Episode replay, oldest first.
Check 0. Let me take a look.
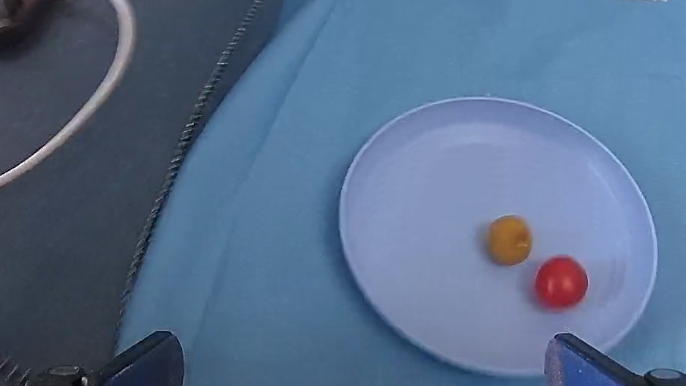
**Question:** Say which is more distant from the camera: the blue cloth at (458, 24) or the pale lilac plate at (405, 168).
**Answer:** blue cloth

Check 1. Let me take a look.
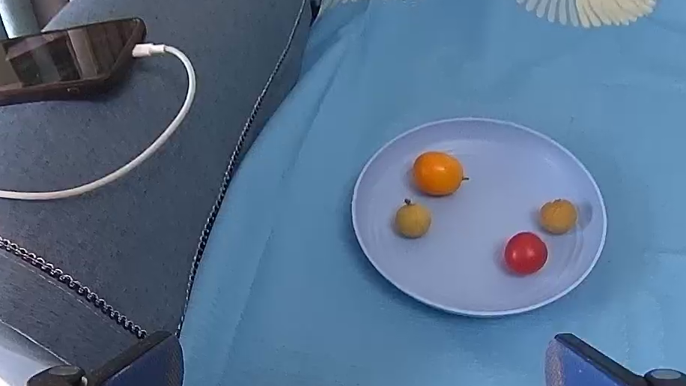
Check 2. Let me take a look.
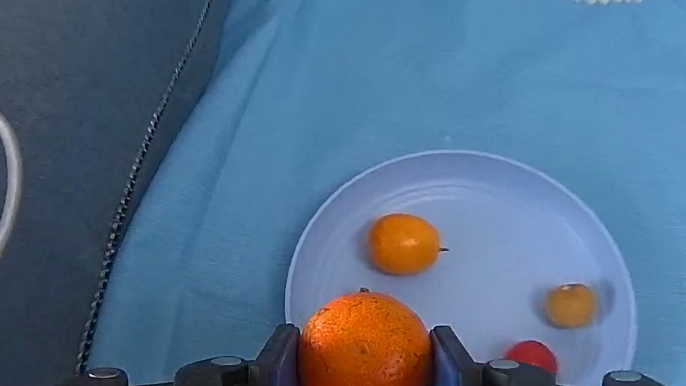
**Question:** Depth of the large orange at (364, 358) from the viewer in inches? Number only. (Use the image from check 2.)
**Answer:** 4.9

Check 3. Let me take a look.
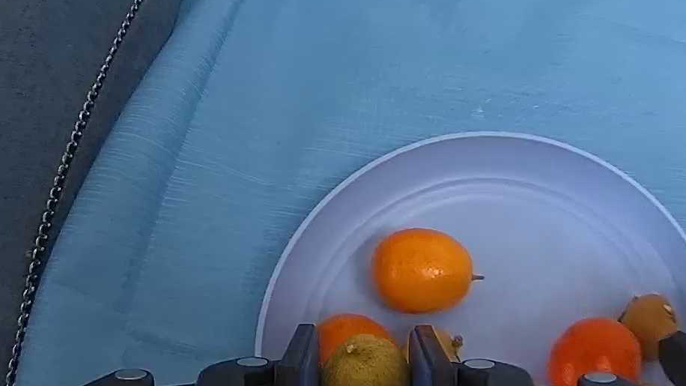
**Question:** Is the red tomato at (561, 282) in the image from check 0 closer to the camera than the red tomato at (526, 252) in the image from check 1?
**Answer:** yes

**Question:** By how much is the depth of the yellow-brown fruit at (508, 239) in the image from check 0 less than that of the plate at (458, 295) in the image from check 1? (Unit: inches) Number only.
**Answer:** 2.7

